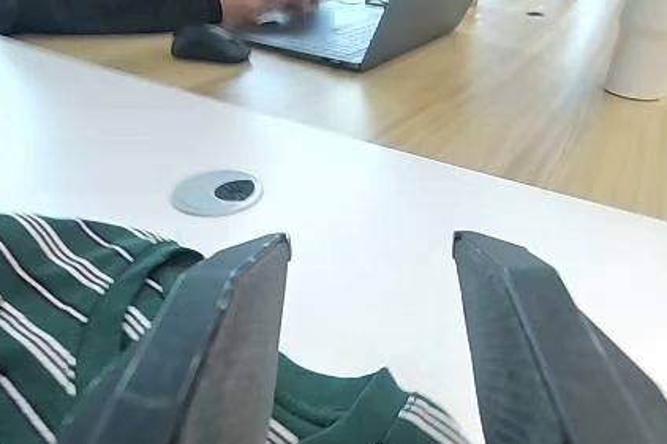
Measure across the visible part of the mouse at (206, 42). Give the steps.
Real size ≈ 9.1 cm
Edges: (174, 39), (249, 47)
Size in the image = √((249 − 174)² + (47 − 39)²) = 75 px
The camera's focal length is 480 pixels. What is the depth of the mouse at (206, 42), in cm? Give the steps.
Depth = focal length × real size / size in the image = 480 × 9.1 / 75 = 58.2 cm
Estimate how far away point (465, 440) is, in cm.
17.6
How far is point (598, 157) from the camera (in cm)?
42.5
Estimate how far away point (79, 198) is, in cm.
33.9
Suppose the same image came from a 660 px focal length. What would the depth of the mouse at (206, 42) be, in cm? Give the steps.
Depth = focal length × real size / size in the image = 660 × 9.1 / 75 = 80.1 cm
